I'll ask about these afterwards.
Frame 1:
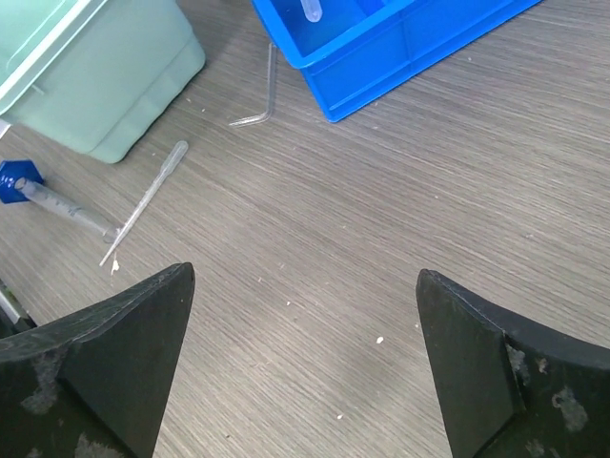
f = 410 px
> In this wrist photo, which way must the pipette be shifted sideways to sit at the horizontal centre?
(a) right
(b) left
a
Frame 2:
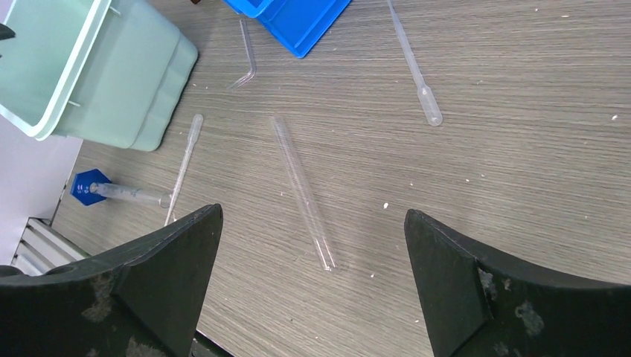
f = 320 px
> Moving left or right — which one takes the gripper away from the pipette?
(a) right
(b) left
b
